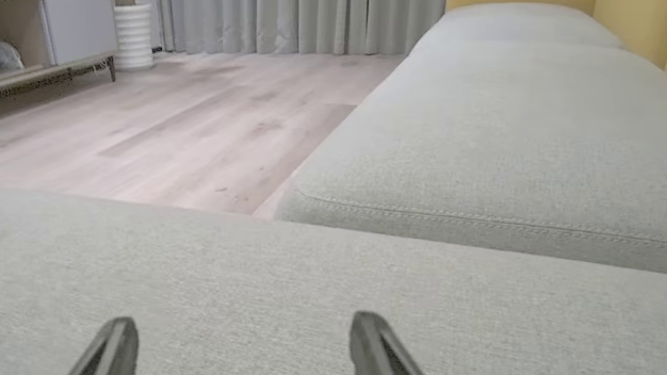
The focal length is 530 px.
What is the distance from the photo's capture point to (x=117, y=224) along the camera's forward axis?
0.414m

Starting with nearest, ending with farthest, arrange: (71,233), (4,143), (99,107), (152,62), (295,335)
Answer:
(295,335), (71,233), (4,143), (99,107), (152,62)

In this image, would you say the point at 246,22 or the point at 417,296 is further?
the point at 246,22

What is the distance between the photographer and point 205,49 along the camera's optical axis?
4023 millimetres

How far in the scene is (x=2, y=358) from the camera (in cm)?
23.9

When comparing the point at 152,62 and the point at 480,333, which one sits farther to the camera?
the point at 152,62

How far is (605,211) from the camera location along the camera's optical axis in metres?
0.543

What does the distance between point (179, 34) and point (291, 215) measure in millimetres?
3773

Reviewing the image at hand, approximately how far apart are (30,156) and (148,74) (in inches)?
61.43

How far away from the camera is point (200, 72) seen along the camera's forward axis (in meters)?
3.247

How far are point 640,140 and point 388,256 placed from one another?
1.467 feet

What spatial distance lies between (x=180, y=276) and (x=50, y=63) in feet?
8.814

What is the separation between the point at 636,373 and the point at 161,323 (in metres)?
0.235

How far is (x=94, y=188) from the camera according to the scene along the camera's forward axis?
1.543 meters

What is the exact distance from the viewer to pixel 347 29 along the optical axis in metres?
3.768

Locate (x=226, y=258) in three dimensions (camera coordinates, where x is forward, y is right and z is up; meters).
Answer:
(0.355, -0.073, -0.047)

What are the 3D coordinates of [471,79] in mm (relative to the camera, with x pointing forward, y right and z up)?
(986, 224, 174)

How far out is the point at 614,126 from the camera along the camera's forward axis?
734 mm

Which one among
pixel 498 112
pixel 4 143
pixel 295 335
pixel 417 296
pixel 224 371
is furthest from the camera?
pixel 4 143

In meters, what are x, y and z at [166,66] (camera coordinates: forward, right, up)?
(3.473, -1.081, 0.784)

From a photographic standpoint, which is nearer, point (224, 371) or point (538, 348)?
point (224, 371)

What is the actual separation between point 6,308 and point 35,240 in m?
0.104

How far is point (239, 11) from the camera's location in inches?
153.16
